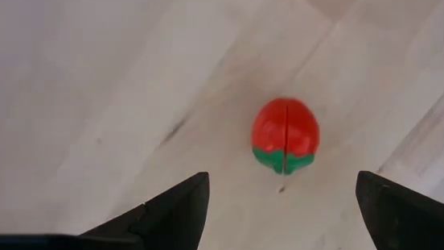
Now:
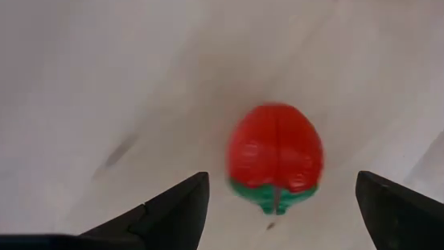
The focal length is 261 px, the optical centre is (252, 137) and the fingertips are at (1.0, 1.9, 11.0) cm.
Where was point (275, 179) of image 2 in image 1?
[284, 149]
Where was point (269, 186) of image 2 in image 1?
[279, 153]
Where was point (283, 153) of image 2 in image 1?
[290, 132]
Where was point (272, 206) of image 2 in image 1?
[281, 169]
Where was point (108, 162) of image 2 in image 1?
[170, 134]
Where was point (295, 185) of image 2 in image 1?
[298, 152]
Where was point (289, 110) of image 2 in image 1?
[297, 103]
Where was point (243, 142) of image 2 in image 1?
[263, 123]
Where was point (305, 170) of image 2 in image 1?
[305, 144]
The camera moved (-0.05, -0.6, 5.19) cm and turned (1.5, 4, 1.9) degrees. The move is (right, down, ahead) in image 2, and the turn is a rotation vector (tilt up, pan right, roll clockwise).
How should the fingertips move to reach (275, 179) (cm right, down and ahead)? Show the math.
Match in image 1: (284, 149)
Lens distortion: small
Without the rotation = (284, 149) rotated by (-1.5, -4, -1.9) degrees = (266, 155)
Disparity in y = 155 - 179 = -24 px
Pixels from centre = 155 - 137 = 18 px
Depth = (focal length * move down - pixels from centre * move ahead) / disparity = (261 * (-0.6) - 18 * 5.19) / (-24) = (-156.6 - 93.42) / (-24) = -250.02 / (-24) = 10.4 cm
Right of the camera = (x - centre x) * depth / focal length = (275 - 252) * 10.4 / 261 = 0.9 cm
Down from the camera = (y - centre y) * depth / focal length = (179 - 137) * 10.4 / 261 = 1.7 cm
Offset = (right, down, depth) - fingertips = (0.9, 1.7, 10.4) - (1.0, 1.9, 11.0) = (-0.1, -0.2, -0.6) cm
Between the fingers? yes
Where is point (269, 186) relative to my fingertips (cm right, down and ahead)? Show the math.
Match in image 1: (279, 153)
Lens distortion: small
Without the rotation = (279, 153) rotated by (-1.5, -4, -1.9) degrees = (261, 159)
Disparity in y = 159 - 186 = -27 px
Pixels from centre = 159 - 137 = 22 px
Depth = (focal length * move down - pixels from centre * move ahead) / disparity = (261 * (-0.6) - 22 * 5.19) / (-27) = (-156.6 - 114.18) / (-27) = -270.78 / (-27) = 10.0 cm
Right of the camera = (x - centre x) * depth / focal length = (269 - 252) * 10.0 / 261 = 0.7 cm
Down from the camera = (y - centre y) * depth / focal length = (186 - 137) * 10.0 / 261 = 1.9 cm
Offset = (right, down, depth) - fingertips = (0.7, 1.9, 10.0) - (1.0, 1.9, 11.0) = (-0.3, 0.0, -1.0) cm
Between the fingers? yes
